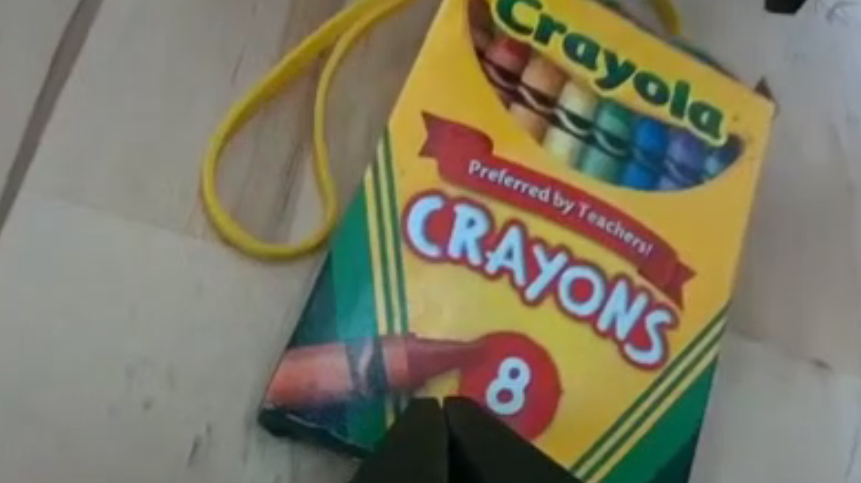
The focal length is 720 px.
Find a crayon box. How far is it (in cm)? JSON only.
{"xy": [527, 278], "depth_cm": 11.1}
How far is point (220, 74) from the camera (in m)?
0.12
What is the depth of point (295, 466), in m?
0.10
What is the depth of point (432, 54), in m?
0.12
